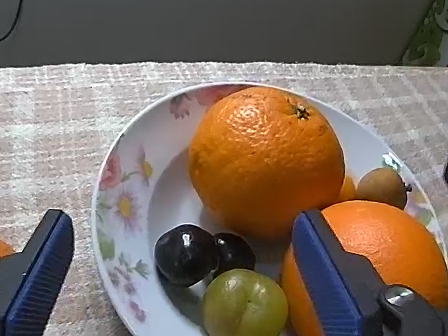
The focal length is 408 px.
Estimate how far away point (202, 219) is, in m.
0.192
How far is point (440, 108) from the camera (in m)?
0.338
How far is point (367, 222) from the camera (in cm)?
13.2
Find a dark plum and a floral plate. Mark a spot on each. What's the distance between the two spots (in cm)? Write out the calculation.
Dark plum: pixel (186, 256), depth ≈ 14.9 cm
Floral plate: pixel (125, 200), depth ≈ 16.8 cm
Difference across the image ≈ 3.1 cm
Depth difference = 16.8 - 14.9 = 1.9 cm
Total distance = √(difference across the image² + depth difference²) = √(3.1² + 1.9²) = 3.6 cm
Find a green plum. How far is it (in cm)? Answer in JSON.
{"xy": [245, 310], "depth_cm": 13.2}
